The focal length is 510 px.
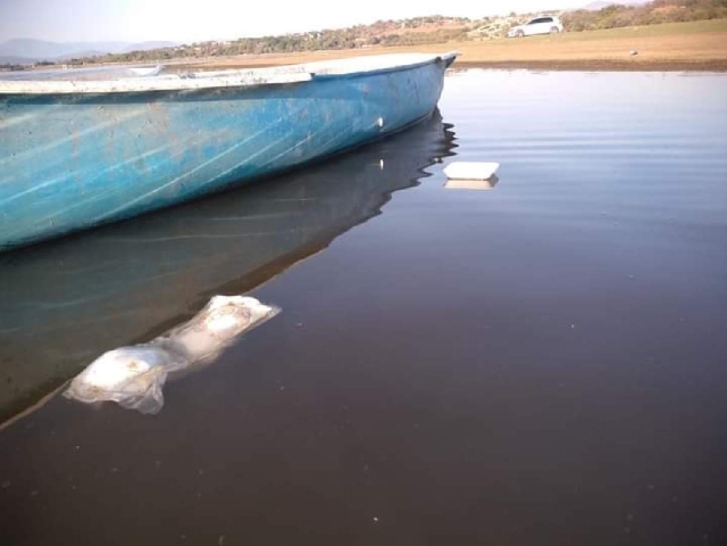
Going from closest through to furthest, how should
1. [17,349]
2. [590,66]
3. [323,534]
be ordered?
[323,534] → [17,349] → [590,66]

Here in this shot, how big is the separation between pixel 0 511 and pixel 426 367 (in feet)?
5.77

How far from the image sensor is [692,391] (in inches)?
84.3

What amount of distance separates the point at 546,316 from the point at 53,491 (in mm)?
2391

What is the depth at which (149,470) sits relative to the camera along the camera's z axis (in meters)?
1.93

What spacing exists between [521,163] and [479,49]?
23.3 metres

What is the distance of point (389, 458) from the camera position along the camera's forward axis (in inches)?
75.1

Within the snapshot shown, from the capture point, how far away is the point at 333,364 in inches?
98.6

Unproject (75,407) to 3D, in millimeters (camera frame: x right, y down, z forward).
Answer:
(-1318, 616, 2320)

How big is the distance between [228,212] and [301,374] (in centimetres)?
299

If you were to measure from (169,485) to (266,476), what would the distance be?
1.16 feet

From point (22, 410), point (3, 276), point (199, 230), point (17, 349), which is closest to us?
point (22, 410)

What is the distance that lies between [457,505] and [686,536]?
69 cm

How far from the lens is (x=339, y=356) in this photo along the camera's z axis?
8.42 ft

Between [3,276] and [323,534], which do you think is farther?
[3,276]

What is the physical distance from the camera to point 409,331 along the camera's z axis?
2742 millimetres

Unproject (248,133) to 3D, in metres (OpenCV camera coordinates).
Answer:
(-1.16, -1.40, 5.10)

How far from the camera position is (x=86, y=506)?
5.88ft

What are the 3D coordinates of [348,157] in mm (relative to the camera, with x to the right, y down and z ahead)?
(-211, -1586, 6977)

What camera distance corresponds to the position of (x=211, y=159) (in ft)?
16.1

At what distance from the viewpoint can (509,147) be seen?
21.5 ft

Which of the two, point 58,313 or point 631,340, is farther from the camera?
point 58,313

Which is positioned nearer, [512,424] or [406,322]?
[512,424]
